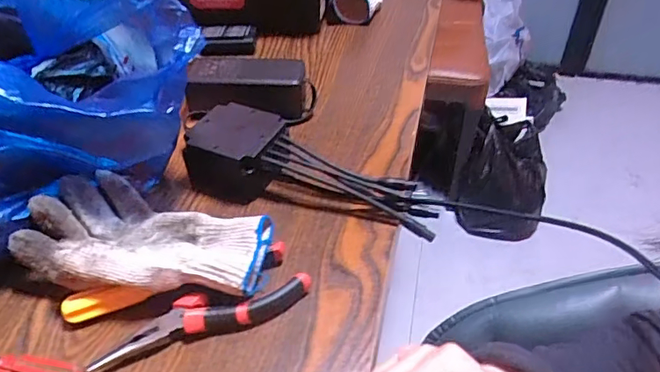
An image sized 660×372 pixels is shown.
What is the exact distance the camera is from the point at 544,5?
1.515 m

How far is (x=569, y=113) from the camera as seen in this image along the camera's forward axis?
5.317 feet

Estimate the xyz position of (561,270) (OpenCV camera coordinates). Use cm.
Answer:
(54.8, 20.0, 125.0)

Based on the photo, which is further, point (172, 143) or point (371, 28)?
point (371, 28)

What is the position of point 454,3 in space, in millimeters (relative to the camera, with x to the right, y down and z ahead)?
(297, -433, 1238)

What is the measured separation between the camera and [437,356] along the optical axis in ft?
0.892

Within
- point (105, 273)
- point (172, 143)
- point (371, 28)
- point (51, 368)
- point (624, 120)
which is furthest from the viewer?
point (624, 120)

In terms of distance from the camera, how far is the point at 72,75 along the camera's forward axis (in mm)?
470

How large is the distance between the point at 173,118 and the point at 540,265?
1.081m

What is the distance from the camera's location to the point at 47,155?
0.396m

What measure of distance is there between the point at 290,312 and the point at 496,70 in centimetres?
132.2

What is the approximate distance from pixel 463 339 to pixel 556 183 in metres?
1.061

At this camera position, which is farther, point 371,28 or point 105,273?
point 371,28

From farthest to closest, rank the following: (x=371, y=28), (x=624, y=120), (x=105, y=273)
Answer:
(x=624, y=120) > (x=371, y=28) > (x=105, y=273)

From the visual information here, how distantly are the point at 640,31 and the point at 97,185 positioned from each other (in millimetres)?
1735

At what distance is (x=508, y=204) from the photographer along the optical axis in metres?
1.237

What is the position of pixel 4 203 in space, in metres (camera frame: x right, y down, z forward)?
(-0.251, 0.014, 0.396)

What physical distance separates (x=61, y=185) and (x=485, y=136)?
1.004 metres

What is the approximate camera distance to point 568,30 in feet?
5.328

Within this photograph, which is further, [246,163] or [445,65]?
[445,65]

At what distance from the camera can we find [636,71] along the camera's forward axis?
1658 millimetres

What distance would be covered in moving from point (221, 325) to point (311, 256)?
9.6 centimetres

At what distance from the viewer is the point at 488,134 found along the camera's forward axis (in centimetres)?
121.9
